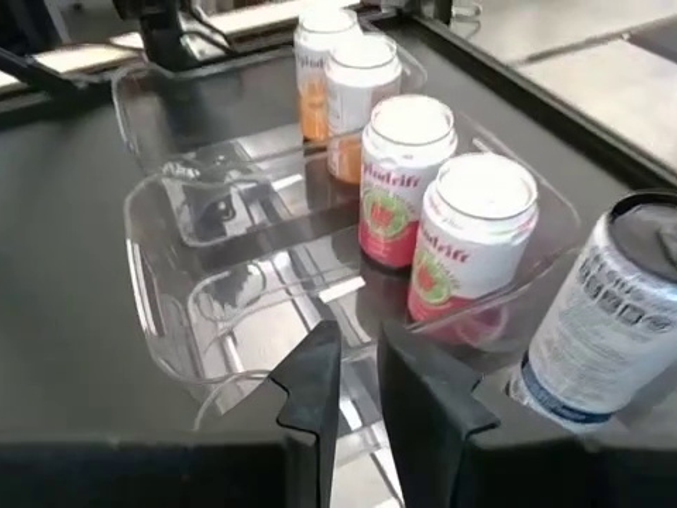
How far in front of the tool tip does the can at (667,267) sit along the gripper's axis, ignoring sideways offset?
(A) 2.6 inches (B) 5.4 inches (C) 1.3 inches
(A)
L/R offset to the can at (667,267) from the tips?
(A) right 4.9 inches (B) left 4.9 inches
(A)
